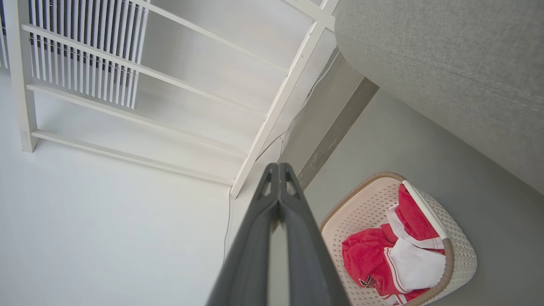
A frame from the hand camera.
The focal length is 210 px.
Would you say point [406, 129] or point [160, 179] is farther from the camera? point [160, 179]
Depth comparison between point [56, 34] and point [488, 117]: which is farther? point [56, 34]
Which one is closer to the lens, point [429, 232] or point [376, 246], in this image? point [429, 232]
